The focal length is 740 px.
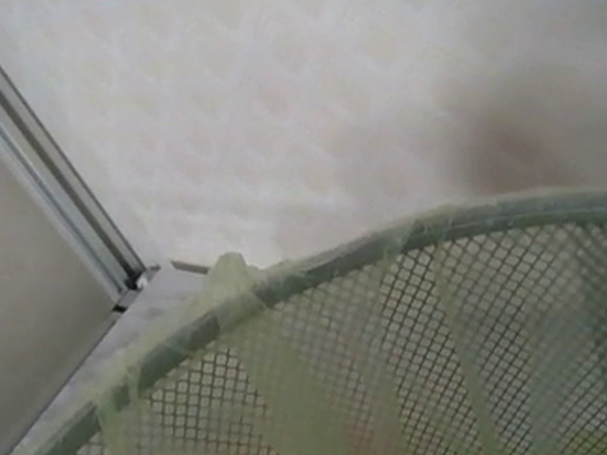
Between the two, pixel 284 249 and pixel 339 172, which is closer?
pixel 339 172

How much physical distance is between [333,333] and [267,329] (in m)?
0.018

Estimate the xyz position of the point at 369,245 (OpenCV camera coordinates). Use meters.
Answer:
(0.017, 0.005, 0.197)

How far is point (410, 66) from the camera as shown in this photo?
1.324ft

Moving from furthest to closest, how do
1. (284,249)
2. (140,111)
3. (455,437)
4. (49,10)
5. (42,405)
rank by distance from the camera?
(42,405) > (284,249) > (140,111) > (49,10) > (455,437)

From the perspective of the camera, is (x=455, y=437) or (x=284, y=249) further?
(x=284, y=249)

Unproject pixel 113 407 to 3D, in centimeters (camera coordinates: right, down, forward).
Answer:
(-4.9, 4.7, 19.1)

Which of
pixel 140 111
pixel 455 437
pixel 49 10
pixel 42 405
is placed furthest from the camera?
pixel 42 405

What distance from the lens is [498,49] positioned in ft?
1.206

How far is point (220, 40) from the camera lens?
1.524 ft

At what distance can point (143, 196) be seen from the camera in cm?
67.6

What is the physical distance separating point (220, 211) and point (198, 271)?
0.109 meters

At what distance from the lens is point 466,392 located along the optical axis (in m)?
0.217

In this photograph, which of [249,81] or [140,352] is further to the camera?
[249,81]

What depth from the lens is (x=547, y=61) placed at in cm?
36.0

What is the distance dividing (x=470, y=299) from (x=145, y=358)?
8.7 cm

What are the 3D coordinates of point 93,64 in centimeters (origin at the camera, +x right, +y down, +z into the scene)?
(-16.2, -12.5, 56.2)

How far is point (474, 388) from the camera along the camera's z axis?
0.216 meters

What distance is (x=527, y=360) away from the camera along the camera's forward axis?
20.5 centimetres

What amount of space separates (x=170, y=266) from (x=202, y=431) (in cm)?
55.3

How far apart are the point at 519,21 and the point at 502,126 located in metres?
0.068

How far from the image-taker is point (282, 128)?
0.499m

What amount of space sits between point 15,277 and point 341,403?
0.574 metres
